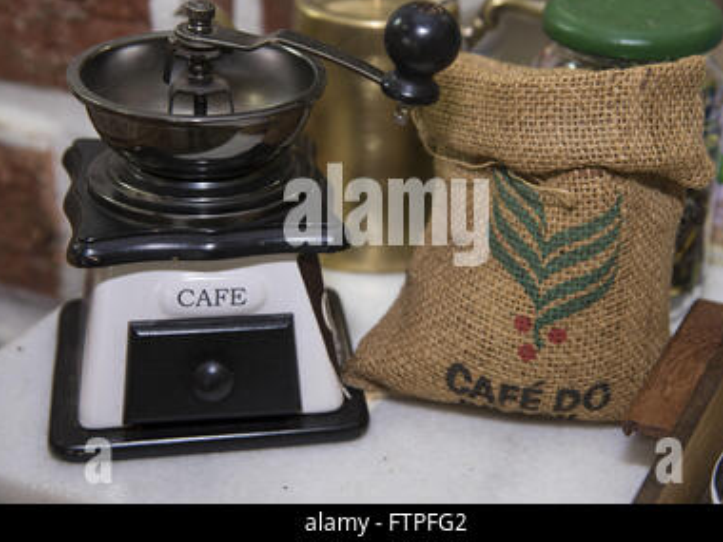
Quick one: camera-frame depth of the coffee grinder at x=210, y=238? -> About 79.6 centimeters
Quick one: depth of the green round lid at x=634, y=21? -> About 85.4 centimeters
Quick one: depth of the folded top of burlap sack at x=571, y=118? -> About 80.0 centimeters
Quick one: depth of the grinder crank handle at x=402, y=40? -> About 76.9 centimeters
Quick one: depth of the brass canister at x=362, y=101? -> About 94.3 centimeters
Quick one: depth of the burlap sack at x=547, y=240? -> About 81.5 centimeters
